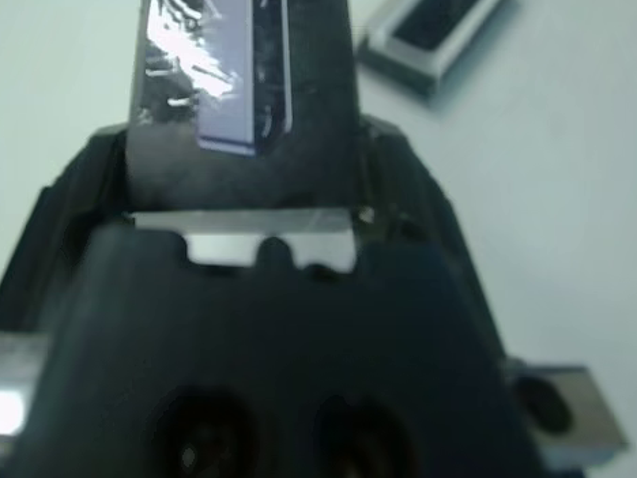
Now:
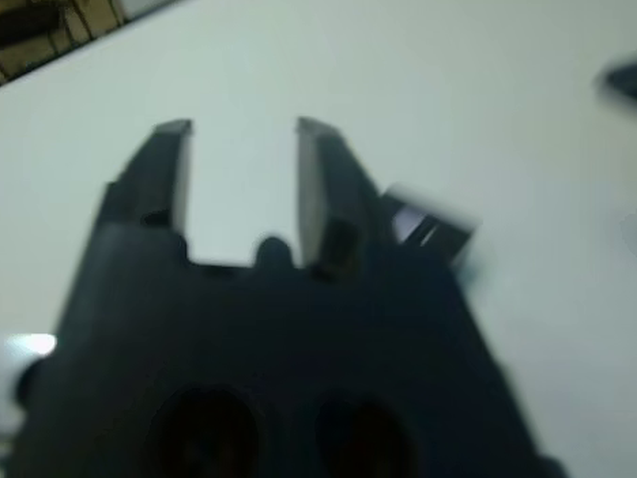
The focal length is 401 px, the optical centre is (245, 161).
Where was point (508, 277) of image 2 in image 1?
[558, 16]
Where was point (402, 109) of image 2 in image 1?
out of view
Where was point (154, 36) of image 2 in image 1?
out of view
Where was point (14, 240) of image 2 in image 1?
[30, 9]
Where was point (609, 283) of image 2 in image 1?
out of view
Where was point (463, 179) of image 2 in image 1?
out of view
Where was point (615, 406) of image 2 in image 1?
out of view
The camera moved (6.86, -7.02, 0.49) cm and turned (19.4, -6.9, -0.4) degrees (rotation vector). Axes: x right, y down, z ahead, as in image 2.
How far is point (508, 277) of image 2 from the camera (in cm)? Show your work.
Same point in image 1: (558, 16)
Lens distortion: small
Corrected for the turn = (558, 16) rotated by (-19.4, 6.9, 0.4) degrees = (620, 153)
Parallax in y = 153 - 277 = -124 px
Pixels from centre = 153 - 161 = -8 px
Depth = (focal length * move down - pixels from centre * move ahead) / parallax = (401 * (-7.02) - (-8) * 0.49) / (-124) = (-2815.02 - (-3.92)) / (-124) = -2811.1 / (-124) = 22.7 cm
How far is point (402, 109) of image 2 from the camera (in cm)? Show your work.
Same point in image 1: out of view, so can't triangulate
Depth: about 35.9 cm
